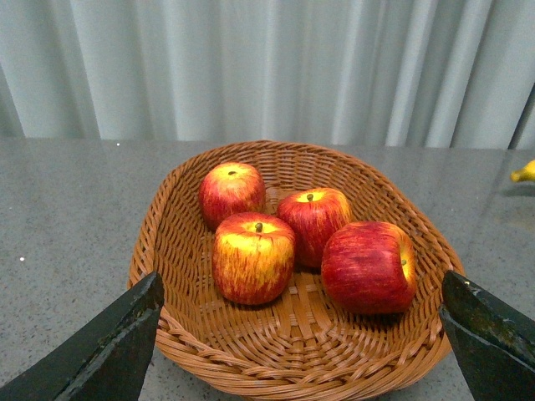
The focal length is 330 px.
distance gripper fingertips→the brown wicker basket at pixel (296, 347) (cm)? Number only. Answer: 16.2
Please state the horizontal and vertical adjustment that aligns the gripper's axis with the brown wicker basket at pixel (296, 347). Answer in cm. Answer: right: 1.2, then down: 14.0
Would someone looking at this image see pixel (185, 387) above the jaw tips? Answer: no
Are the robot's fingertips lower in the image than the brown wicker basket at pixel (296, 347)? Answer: no
